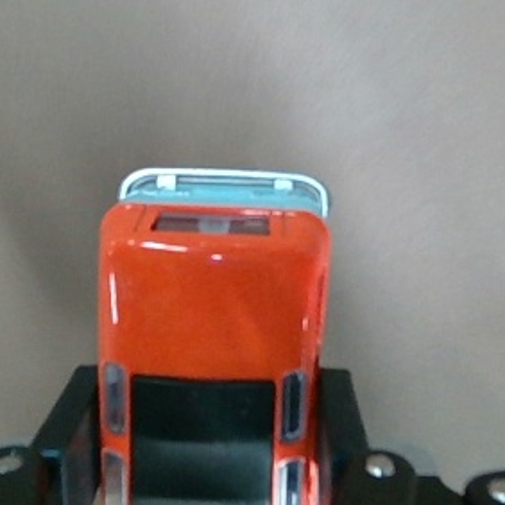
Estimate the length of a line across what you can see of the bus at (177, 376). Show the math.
Actual size ≈ 4.4 cm
Opposite edges: (99, 376), (317, 376)
Size in the image = 317 - 99 = 218 px
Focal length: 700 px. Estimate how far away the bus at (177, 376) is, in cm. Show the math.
Distance = focal length · actual size / size in the image = 700 · 4.4 / 218 = 14.1 cm
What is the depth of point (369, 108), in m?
0.25
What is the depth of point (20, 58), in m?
0.24
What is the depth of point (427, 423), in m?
0.26
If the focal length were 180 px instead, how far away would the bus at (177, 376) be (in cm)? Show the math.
Distance = focal length · actual size / size in the image = 180 · 4.4 / 218 = 3.6 cm
